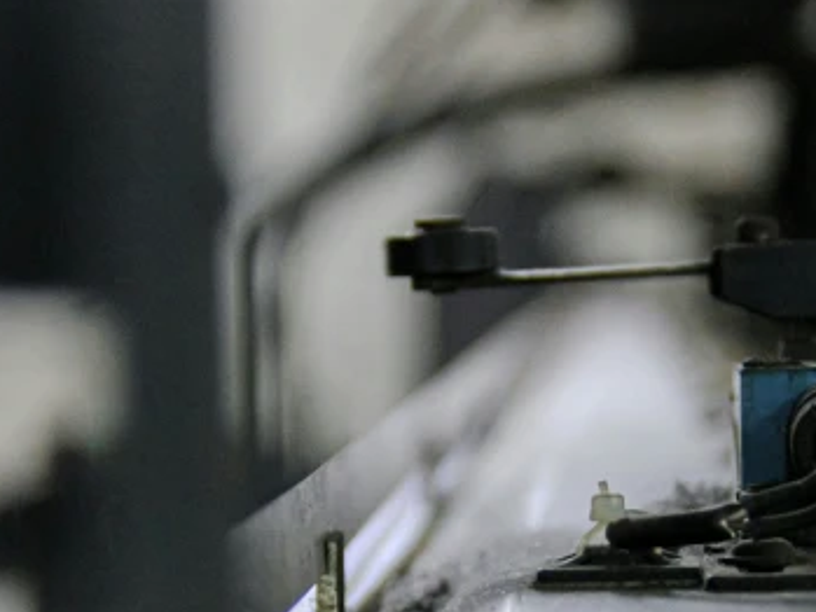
distance from camera to the blue metal component? In cm, please. Return JSON.
=> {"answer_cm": 48.0}
width of the metal rod at pixel (599, 274)? In cm, please. Return JSON.
=> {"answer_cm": 0.3}
